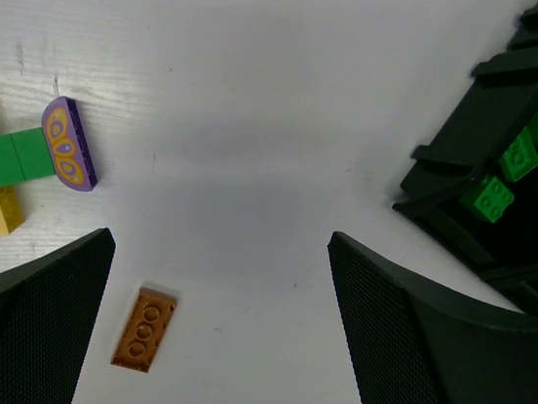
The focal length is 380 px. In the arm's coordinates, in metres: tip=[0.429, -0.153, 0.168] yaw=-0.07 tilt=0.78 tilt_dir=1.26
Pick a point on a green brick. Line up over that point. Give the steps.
Green brick: at (31, 145)
Spot straight below the gripper: (184, 189)
Error right in the picture ≈ -0.102 m
Error up in the picture ≈ 0.034 m
Picture right, in the arm's axes = (cos(yaw), sin(yaw)) = (cos(-0.07), sin(-0.07)) = (0.998, -0.070)
Picture up, in the arm's axes = (-sin(yaw), cos(yaw)) = (0.070, 0.998)
Move = error right * picture right + error up * picture up = -0.102 * (0.998, -0.070) + 0.034 * (0.070, 0.998) = (-0.099, 0.041) m
New position = tip + move = (0.429, -0.153) + (-0.099, 0.041) = (0.330, -0.112) m
Distance to move = sqrt((-0.099)^2 + 0.041^2) = 0.107 m
Lined up before the move (within 0.02 m)? 0.107 >= 0.02, so no
